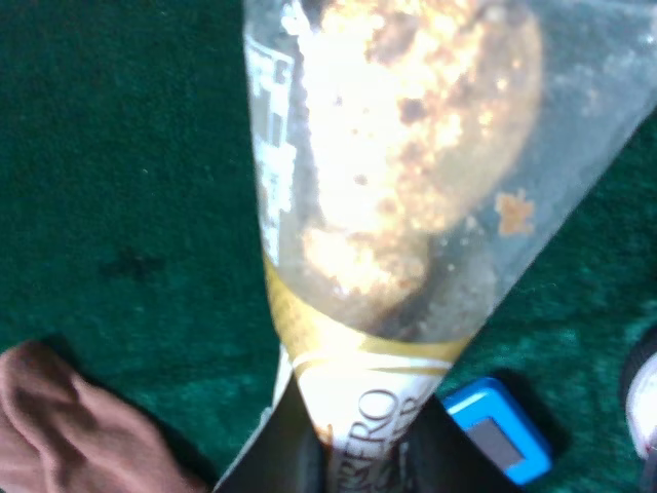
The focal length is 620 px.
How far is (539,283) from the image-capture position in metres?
0.320

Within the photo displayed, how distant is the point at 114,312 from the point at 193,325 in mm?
56

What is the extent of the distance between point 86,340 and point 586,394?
0.307 meters

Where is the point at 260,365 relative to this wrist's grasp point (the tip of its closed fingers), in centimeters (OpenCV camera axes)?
(-4.5, 3.9, 25.8)

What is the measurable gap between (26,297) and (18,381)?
2.17 inches

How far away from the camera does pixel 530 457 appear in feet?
1.030

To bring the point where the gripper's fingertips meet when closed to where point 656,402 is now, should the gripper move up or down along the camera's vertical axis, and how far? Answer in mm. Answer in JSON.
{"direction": "down", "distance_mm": 36}

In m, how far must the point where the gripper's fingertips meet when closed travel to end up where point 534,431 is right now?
0.229

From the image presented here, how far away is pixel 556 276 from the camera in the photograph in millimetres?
317

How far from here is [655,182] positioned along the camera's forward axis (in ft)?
0.969

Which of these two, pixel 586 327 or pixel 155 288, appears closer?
pixel 586 327

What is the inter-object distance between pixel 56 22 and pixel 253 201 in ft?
0.523

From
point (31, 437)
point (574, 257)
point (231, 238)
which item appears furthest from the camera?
point (31, 437)

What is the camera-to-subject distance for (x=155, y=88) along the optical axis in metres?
0.361

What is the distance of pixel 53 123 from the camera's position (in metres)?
0.386

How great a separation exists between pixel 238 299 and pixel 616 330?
20.8 centimetres

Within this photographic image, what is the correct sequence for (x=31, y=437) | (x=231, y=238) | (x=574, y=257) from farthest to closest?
(x=31, y=437) → (x=231, y=238) → (x=574, y=257)

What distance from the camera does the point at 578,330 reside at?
320mm

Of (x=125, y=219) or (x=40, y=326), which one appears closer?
(x=125, y=219)

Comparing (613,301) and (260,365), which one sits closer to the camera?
(613,301)

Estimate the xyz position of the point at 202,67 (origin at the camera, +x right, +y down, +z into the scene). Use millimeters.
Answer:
(-70, -103, 350)

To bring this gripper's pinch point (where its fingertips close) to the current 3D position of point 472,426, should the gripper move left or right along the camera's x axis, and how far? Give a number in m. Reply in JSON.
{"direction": "right", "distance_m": 0.070}

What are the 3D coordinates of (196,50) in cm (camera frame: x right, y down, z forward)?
(-7.3, -11.2, 34.9)

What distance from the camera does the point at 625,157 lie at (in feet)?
0.973

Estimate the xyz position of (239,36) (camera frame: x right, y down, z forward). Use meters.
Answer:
(-0.048, -0.117, 0.340)

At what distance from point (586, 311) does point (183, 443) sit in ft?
0.853

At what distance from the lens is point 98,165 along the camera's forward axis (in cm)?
38.3
